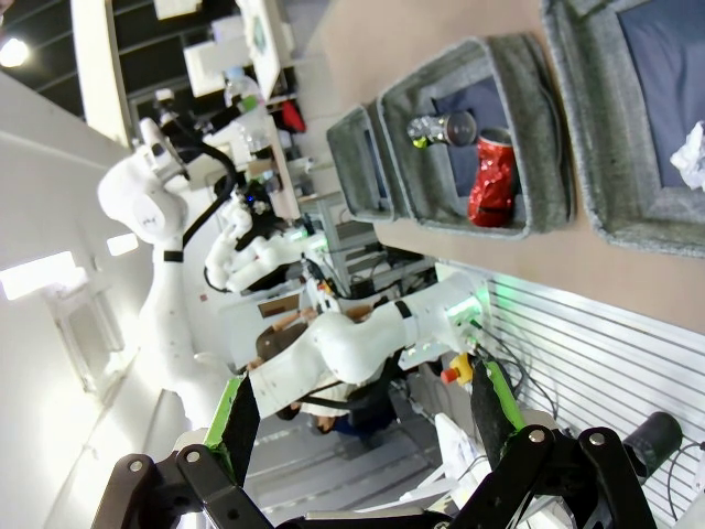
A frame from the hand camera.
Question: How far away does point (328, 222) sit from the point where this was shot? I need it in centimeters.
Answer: Estimated at 237.2 cm.

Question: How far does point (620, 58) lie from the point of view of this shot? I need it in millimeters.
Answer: Roughly 254 mm.

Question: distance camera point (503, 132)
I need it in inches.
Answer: Its depth is about 17.3 in.

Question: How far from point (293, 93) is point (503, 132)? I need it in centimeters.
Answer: I get 526.6 cm.

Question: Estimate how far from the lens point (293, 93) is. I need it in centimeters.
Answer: About 507.9 cm from the camera.

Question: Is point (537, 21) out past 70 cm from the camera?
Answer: no

